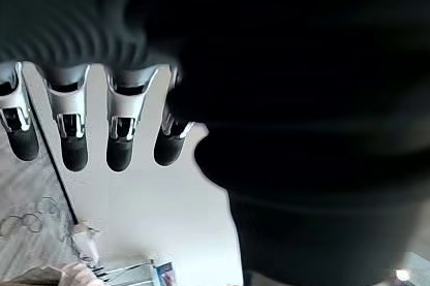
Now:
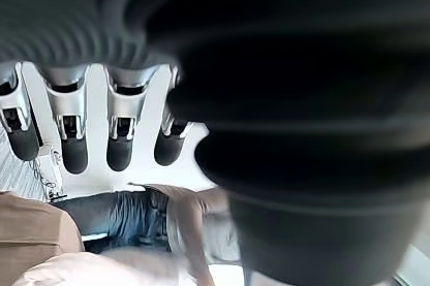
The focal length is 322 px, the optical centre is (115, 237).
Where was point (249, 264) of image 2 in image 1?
on the gripper
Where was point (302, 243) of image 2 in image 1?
on the gripper
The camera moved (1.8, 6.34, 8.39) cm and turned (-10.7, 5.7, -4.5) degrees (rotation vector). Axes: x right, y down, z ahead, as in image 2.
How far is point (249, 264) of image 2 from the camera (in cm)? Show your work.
Match in image 1: it moves with the camera, so can't triangulate
Depth ≈ 10.5 cm
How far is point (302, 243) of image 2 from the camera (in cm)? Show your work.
Match in image 1: it moves with the camera, so can't triangulate
Depth ≈ 8.4 cm
